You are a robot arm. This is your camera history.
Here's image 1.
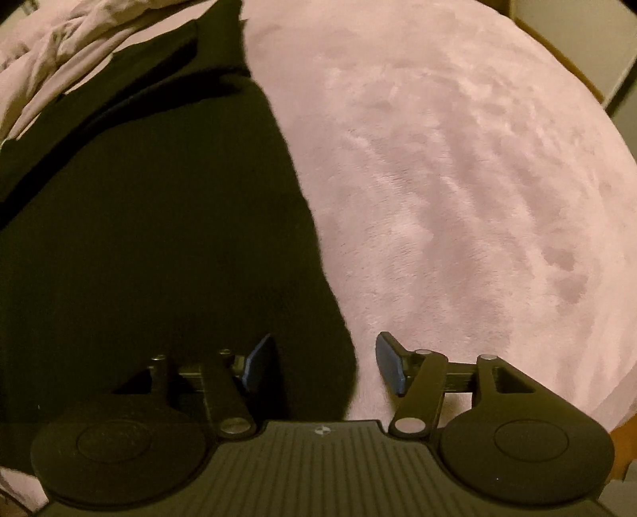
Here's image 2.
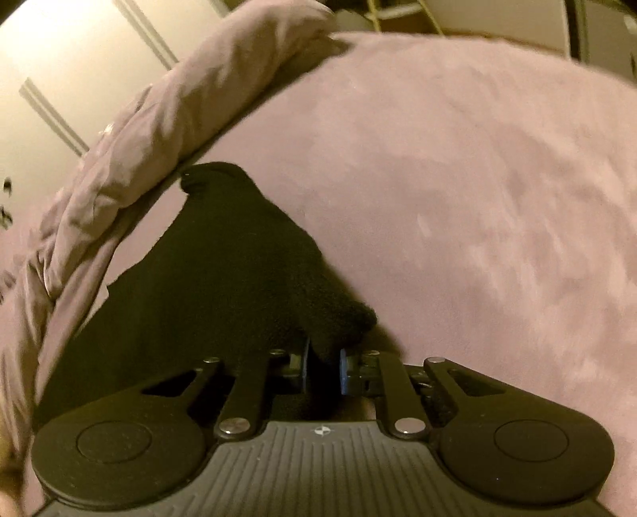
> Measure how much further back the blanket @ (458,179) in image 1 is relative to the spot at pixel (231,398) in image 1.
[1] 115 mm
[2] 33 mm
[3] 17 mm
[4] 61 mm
1
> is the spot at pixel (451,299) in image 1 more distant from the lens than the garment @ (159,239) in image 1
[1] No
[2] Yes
1
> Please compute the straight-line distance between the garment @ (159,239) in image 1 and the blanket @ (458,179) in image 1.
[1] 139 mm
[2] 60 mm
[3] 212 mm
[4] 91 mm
3
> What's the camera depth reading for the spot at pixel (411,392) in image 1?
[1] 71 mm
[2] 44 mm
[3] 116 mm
1
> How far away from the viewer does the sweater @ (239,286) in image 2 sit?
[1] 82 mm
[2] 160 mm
2
